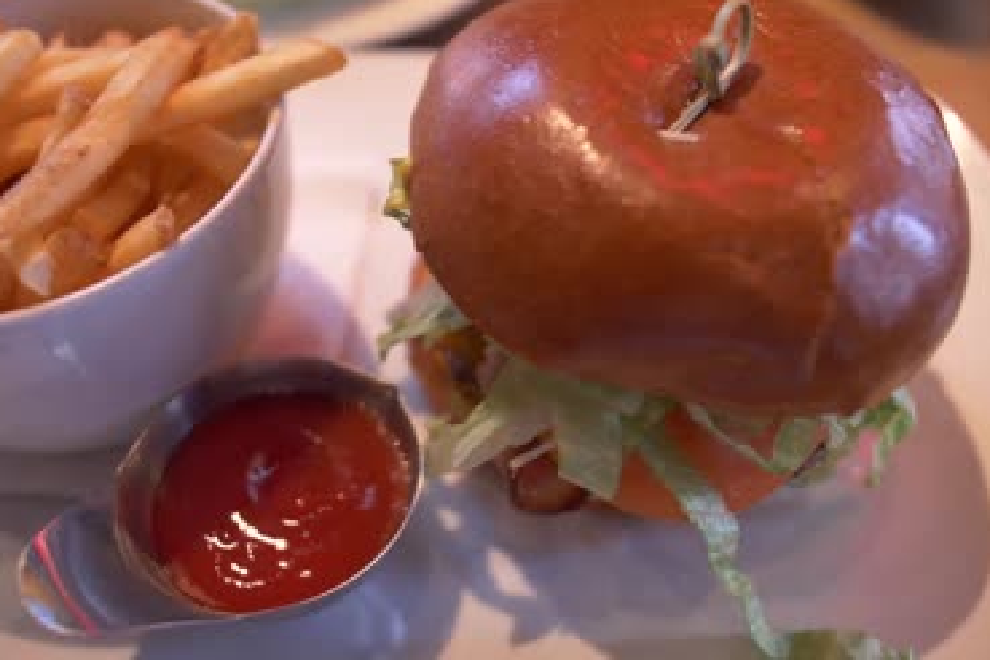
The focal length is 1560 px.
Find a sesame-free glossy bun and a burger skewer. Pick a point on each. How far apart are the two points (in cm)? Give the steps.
Sesame-free glossy bun: pixel (701, 218), depth ≈ 29.2 cm
Burger skewer: pixel (717, 63), depth ≈ 29.9 cm
Difference in the image plane ≈ 3.1 cm
Depth difference = 29.9 - 29.2 = 0.7 cm
Distance = √(difference in the image plane² + depth difference²) = √(3.1² + 0.7²) = 3.2 cm
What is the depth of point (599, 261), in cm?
30.0
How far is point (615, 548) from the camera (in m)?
0.352
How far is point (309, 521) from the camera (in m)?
0.337
